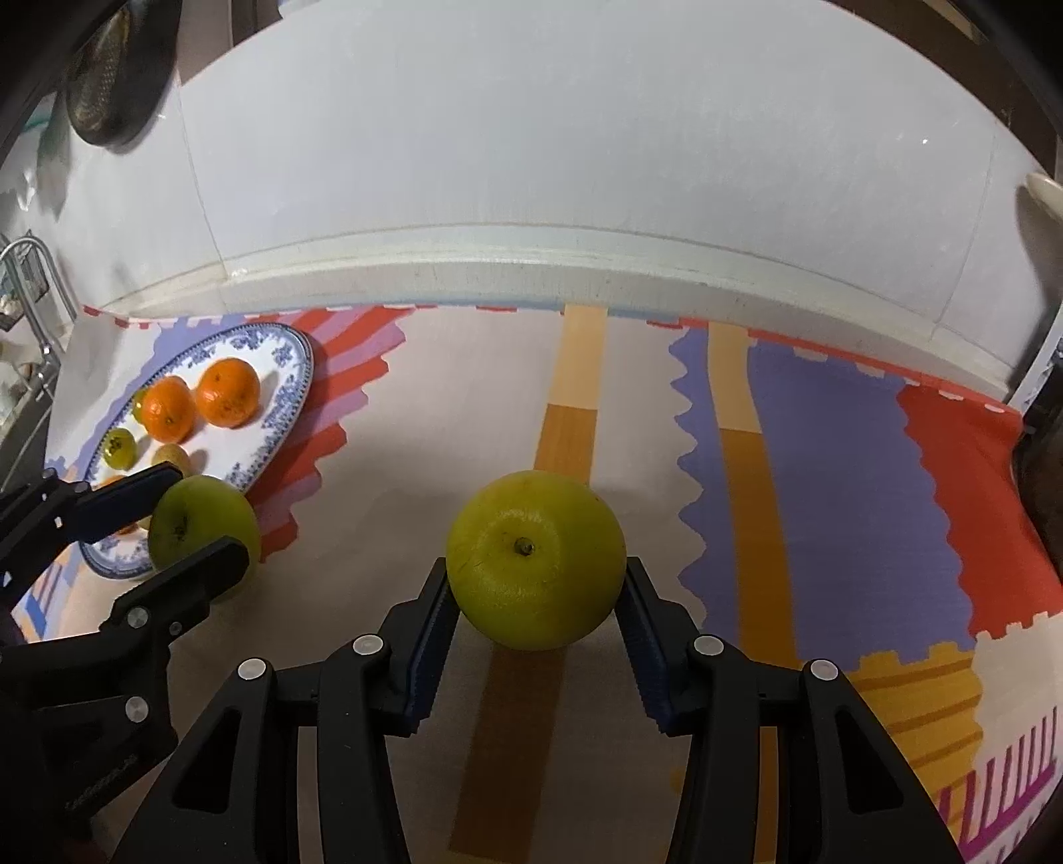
camera proximity the green apple at (537, 556) vs the blue-and-white patterned plate: The green apple.
the green apple at (537, 556) - width: 4.4 cm.
direct distance the green apple at (537, 556)–the blue-and-white patterned plate at (278, 352): 24.4 cm.
